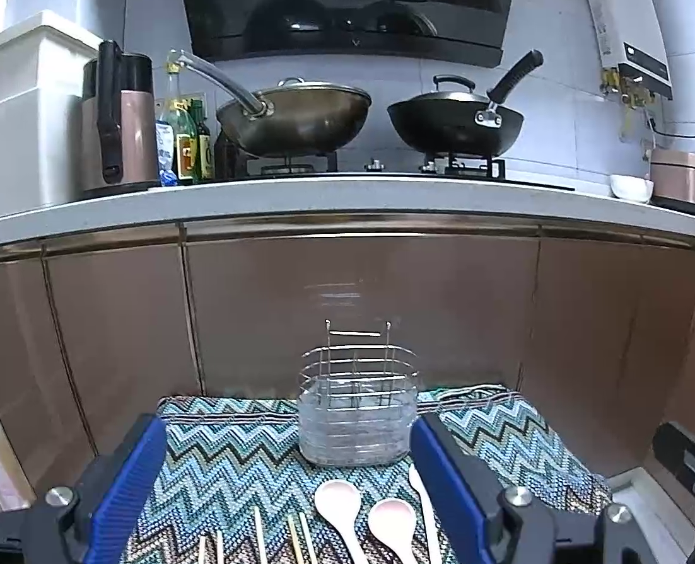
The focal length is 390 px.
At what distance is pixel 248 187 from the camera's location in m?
0.505

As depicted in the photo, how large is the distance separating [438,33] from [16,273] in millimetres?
1166

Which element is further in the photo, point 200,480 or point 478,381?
point 478,381

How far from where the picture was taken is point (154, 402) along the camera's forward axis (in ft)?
1.910

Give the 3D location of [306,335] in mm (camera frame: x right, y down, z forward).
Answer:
(-62, 81, 582)

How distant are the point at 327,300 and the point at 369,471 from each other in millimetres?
251

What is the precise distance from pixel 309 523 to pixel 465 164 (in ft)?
2.570

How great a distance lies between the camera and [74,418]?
569mm

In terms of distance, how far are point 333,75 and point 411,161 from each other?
1.095 ft

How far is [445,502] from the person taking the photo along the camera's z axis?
86mm

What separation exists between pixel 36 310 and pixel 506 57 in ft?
4.651

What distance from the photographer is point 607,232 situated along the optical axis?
23.67 inches

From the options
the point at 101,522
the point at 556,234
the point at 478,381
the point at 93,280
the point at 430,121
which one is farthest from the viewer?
the point at 430,121

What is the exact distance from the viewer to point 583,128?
1.121 m

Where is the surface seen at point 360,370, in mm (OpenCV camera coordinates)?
(22, 142, 611)

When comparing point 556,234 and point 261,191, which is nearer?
point 261,191

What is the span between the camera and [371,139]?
3.488ft

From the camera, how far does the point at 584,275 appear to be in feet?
2.028

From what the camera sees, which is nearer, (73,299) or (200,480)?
(200,480)

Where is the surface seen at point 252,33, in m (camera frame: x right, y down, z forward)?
(-0.226, -0.677, 0.867)

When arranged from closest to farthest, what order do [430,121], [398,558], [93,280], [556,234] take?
[398,558]
[93,280]
[556,234]
[430,121]

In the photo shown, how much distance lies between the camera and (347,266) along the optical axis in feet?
1.834

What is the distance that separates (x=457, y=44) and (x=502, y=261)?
0.745 meters
